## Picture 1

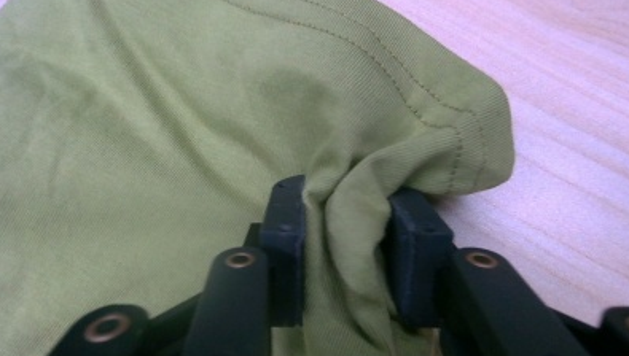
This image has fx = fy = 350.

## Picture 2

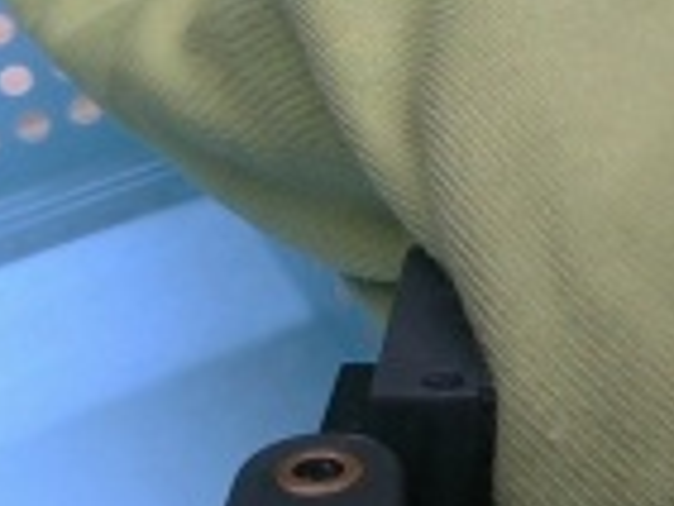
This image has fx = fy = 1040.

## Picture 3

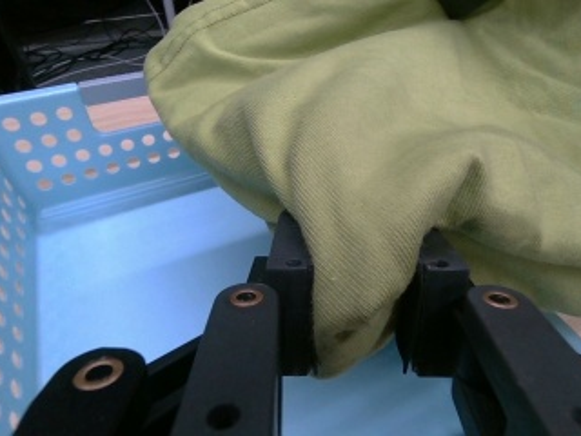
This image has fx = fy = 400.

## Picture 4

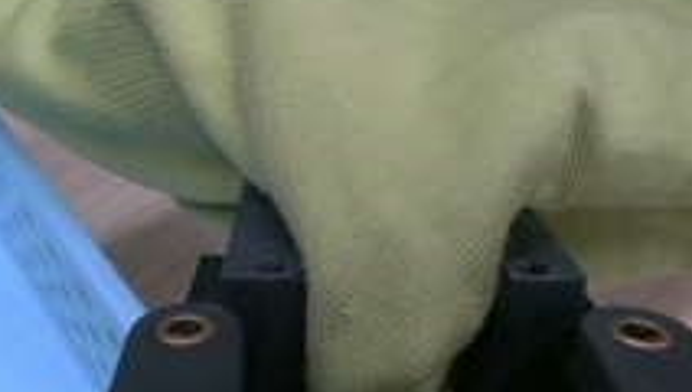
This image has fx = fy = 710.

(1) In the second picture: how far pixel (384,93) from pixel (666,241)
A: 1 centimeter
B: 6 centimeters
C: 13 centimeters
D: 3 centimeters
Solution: D
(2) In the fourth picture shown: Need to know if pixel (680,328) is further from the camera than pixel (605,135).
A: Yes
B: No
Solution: B
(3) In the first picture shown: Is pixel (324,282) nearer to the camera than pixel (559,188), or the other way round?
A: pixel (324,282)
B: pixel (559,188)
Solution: A
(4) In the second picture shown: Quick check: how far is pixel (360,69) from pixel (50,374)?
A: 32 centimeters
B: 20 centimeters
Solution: B
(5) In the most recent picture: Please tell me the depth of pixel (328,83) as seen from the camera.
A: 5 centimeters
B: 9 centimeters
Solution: B
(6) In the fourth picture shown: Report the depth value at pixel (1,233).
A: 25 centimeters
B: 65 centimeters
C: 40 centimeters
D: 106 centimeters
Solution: A
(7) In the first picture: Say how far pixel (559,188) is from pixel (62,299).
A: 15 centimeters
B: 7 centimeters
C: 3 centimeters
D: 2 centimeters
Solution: A
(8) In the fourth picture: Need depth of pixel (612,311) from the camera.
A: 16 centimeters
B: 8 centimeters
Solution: B
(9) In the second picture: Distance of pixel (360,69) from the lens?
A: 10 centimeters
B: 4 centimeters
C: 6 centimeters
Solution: A
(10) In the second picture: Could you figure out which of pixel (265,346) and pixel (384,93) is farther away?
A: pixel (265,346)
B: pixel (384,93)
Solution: A
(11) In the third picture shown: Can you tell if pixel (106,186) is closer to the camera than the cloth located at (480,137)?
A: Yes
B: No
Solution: B
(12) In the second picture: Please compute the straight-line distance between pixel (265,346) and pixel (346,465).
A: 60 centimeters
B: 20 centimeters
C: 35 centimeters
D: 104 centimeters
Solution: B
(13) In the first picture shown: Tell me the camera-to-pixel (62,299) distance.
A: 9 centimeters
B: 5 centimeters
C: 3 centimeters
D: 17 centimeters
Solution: A
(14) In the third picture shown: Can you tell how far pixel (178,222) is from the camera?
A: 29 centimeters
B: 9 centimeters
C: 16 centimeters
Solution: A
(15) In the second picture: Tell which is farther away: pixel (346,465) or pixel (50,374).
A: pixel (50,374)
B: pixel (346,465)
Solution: A
